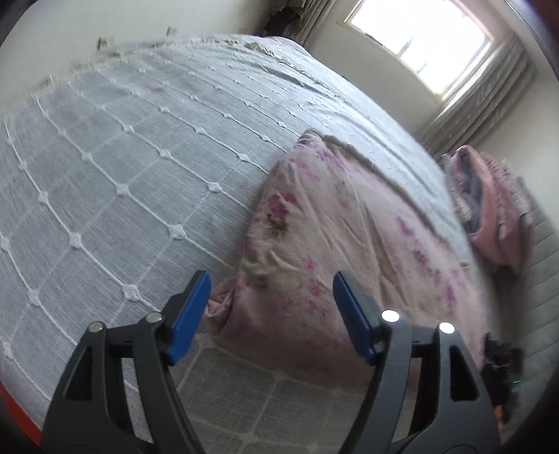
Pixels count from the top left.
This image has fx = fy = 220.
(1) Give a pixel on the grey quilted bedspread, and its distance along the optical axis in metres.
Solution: <123, 157>, 0.194 m
